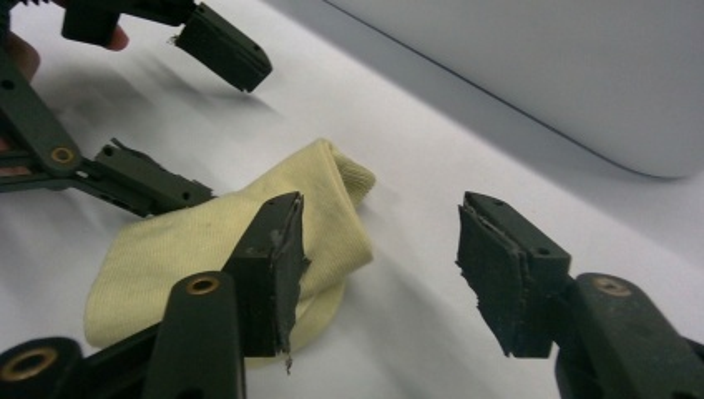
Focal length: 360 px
Along the viewing direction, how far away is the spot at (372,336)? (in mm) Tell me briefly.
Close to 122 millimeters.
I need the actual distance from the spot at (312,75) to the spot at (281,383), not the on-screen one. (in mm) Tell me briefly.
Just about 154 millimeters.
Guess how far the spot at (415,105) is from the lens. (in mm) Tell me briefly.
Around 187 millimeters.
Could you work out the distance between the spot at (35,310) and the spot at (372,336)? (in mm) Tell me briefly.
Estimated: 120 millimeters.
Depth reading at the spot at (314,230)? (in mm) Answer in a sentence.
I'd say 97 millimeters.
How far off is the spot at (314,230) from the spot at (415,105)? (in mm) Tell me briefly.
Somewhere around 114 millimeters.
